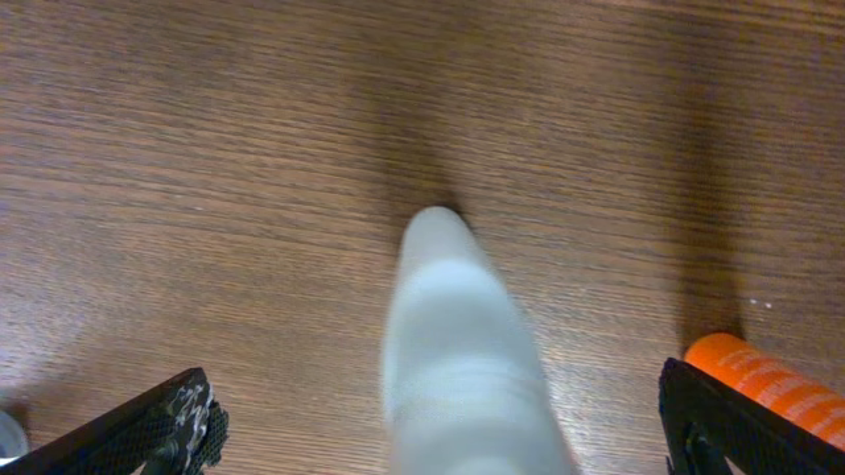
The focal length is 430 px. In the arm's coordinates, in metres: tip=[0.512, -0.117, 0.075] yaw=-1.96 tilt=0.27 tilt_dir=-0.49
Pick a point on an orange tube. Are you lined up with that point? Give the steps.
Orange tube: pixel (808, 404)
Going straight down, the gripper lands at: (413, 290)
Offset right in the picture: about 0.121 m
Offset up in the picture: about -0.022 m
Picture right, in the arm's axes = (cos(yaw), sin(yaw)) = (cos(-1.96), sin(-1.96)) = (-0.379, -0.925)
Picture up, in the arm's axes = (-sin(yaw), cos(yaw)) = (0.925, -0.379)
Move = offset right * picture right + offset up * picture up = 0.121 * (-0.379, -0.925) + (-0.022) * (0.925, -0.379) = (-0.066, -0.104) m
Goal = tip + move = (0.512, -0.117) + (-0.066, -0.104) = (0.446, -0.221) m
Distance to move = sqrt((-0.066)^2 + (-0.104)^2) = 0.123 m
Lined up (within 0.02 m)? 0.123 >= 0.02, so no
